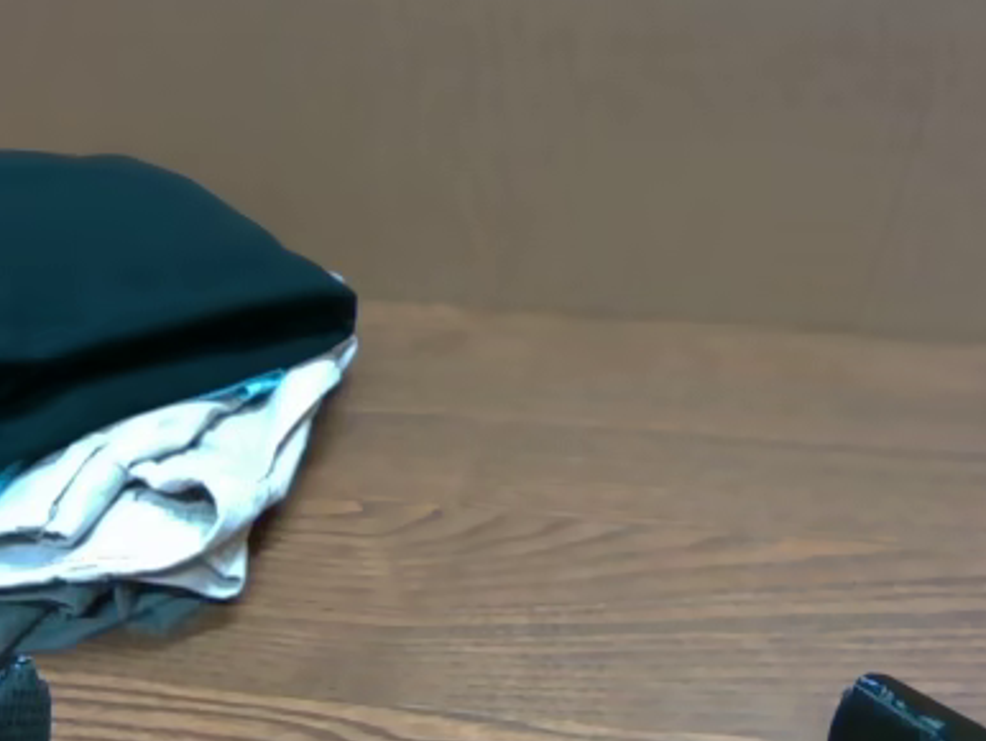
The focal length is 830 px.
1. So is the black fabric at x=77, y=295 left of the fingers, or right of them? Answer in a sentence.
The black fabric at x=77, y=295 lies to the gripper's left.
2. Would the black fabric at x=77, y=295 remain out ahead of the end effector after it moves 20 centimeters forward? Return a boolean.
true
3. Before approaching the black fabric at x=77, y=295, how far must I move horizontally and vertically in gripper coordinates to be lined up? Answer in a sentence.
Go 15.0 centimeters left and 3.2 centimeters down.
